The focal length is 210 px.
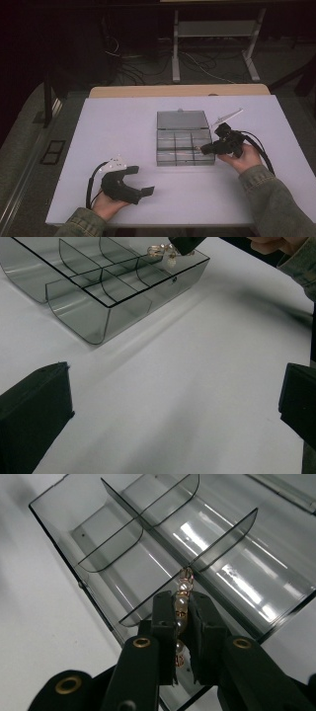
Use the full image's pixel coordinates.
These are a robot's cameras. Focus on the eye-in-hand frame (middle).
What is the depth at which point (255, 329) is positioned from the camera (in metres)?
0.275

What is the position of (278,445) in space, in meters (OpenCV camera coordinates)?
(0.092, 0.069, 0.164)

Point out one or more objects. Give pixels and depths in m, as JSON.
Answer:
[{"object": "box", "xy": [99, 281], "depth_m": 0.208}]

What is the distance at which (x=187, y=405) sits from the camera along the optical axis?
16.1 cm

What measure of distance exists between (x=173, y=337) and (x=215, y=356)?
4.6 cm

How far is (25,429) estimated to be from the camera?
62 millimetres

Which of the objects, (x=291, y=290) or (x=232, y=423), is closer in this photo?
(x=232, y=423)

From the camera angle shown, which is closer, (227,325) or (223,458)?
(223,458)

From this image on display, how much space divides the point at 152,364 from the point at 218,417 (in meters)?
0.066

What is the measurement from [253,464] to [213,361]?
0.090 m

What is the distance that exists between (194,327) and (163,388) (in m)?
0.094

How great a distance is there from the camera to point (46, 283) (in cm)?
15.7

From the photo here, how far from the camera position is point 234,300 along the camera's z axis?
310 millimetres

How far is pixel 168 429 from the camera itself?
0.143 metres

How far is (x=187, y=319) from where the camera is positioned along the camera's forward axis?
238mm

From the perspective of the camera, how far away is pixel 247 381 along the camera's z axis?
0.201 metres

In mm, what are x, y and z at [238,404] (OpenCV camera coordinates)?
(67, 41, 178)

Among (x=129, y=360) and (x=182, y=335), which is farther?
(x=182, y=335)
